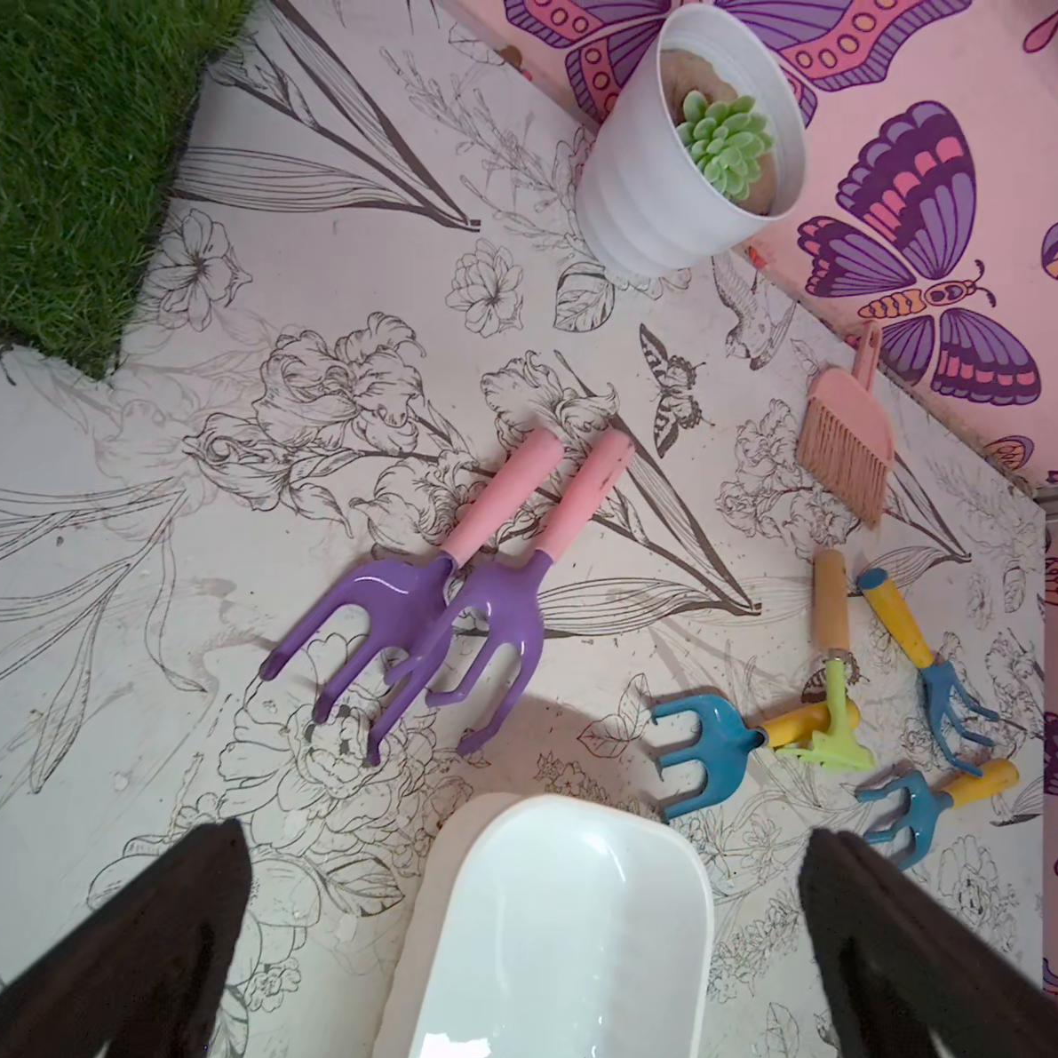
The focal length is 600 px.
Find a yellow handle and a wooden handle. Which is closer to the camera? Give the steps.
Yellow handle: at (968, 790), depth ≈ 54.0 cm
Wooden handle: at (832, 638), depth ≈ 46.8 cm
Depths: 46.8 < 54.0
Closer: wooden handle
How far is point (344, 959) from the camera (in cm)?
30.1
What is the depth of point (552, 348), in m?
0.41
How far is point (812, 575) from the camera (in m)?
0.51
